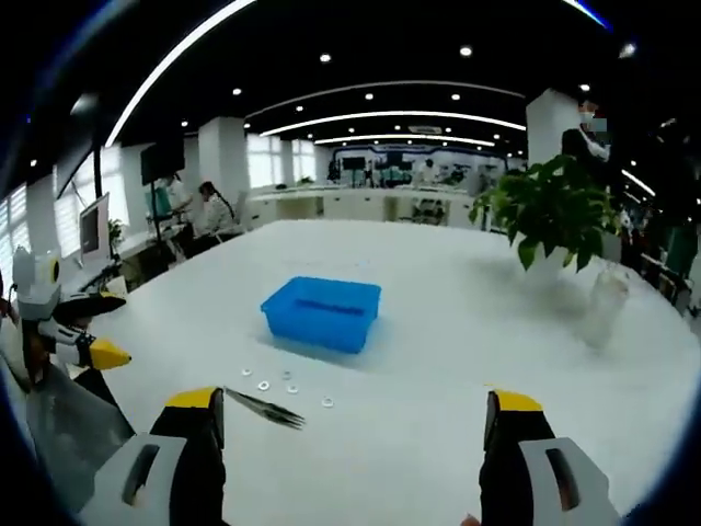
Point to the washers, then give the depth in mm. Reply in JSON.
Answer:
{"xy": [291, 389], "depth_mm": 257}

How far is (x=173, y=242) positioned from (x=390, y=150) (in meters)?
4.61

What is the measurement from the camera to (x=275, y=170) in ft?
15.98

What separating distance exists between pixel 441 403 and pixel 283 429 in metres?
0.18

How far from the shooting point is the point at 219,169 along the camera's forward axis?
315.0 cm

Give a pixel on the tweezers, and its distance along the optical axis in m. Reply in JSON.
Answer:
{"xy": [264, 409], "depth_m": 0.227}

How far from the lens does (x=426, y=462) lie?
0.16 meters

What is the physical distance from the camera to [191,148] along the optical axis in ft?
10.57

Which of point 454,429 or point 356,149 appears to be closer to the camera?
point 454,429

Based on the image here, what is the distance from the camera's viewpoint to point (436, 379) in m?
0.26

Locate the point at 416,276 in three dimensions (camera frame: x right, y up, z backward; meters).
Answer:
(0.149, 0.008, -0.534)

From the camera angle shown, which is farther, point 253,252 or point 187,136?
point 187,136

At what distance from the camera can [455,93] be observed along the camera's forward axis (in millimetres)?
2496

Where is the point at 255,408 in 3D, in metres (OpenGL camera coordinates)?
(-0.115, -0.151, -0.226)

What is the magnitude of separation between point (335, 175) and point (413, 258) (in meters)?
4.89

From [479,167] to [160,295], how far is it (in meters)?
5.26

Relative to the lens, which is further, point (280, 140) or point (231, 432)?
point (280, 140)

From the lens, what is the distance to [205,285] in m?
0.52

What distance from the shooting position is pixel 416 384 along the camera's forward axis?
260mm
